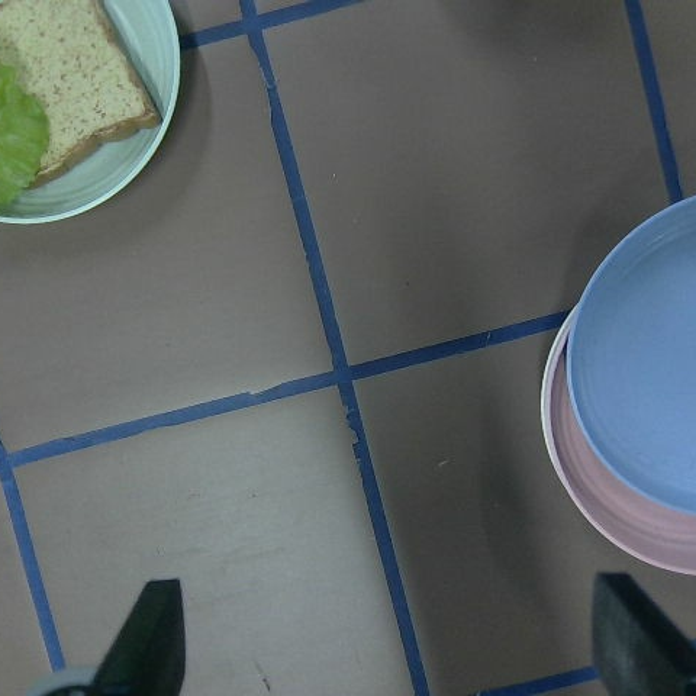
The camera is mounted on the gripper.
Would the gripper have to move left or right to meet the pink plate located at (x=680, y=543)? right
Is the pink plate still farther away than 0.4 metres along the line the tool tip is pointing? No.
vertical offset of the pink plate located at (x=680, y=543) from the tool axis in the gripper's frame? 0.099 metres down.
